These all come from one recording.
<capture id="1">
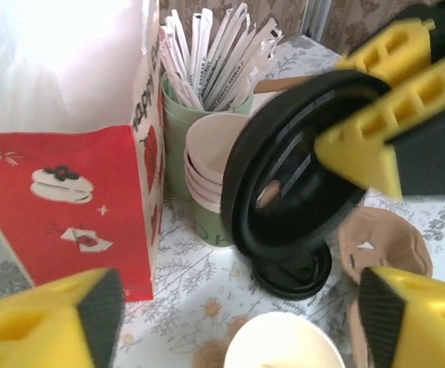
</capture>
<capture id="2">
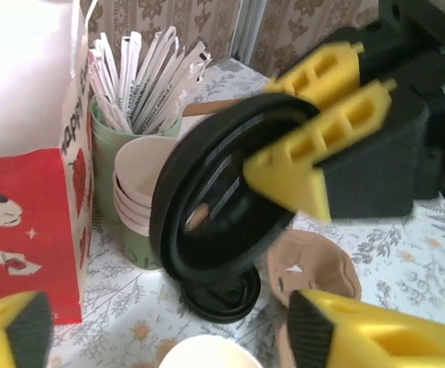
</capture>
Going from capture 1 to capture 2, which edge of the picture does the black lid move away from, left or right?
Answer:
right
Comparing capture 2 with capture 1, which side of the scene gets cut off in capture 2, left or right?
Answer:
left
